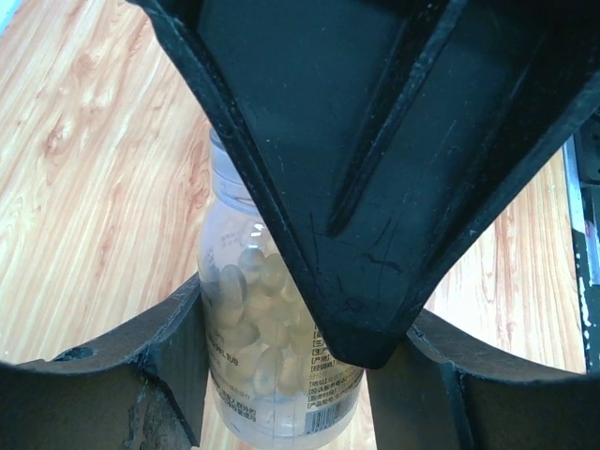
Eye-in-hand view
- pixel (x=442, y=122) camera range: 65 millimeters
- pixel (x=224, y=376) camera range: 126 millimeters
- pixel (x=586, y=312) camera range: 346 millimeters
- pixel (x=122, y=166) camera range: 441 millimeters
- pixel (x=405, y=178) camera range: 70 millimeters
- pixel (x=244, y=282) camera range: 108 millimeters
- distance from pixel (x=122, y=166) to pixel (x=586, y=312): 471 millimeters
